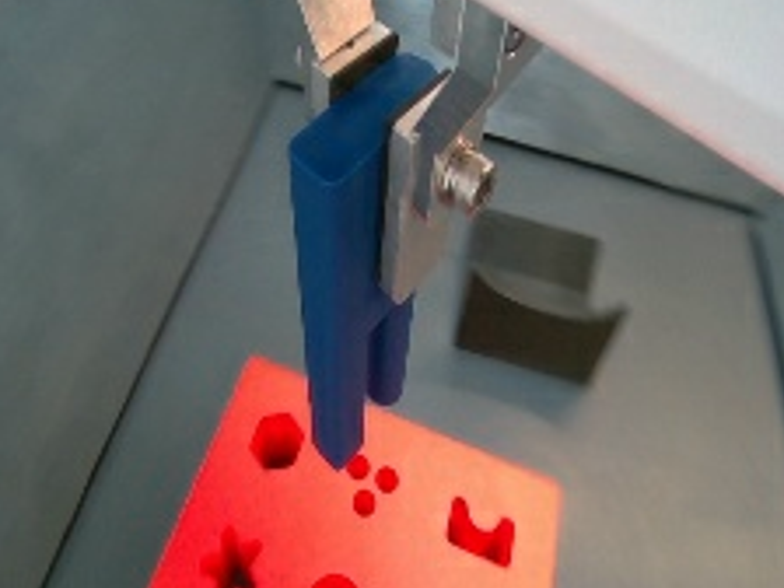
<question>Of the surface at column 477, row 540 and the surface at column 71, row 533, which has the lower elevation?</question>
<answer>The surface at column 71, row 533.</answer>
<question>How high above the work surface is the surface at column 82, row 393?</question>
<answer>1.3in.</answer>
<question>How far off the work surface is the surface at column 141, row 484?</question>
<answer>0.0in.</answer>
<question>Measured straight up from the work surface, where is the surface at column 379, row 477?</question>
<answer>1.6in.</answer>
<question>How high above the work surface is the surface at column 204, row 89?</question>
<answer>2.2in.</answer>
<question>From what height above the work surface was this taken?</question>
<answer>14.8in.</answer>
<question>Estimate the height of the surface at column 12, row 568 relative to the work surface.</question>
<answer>1.0in.</answer>
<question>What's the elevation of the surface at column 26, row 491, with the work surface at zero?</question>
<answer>1.4in.</answer>
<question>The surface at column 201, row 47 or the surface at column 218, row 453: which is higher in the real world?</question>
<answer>The surface at column 201, row 47.</answer>
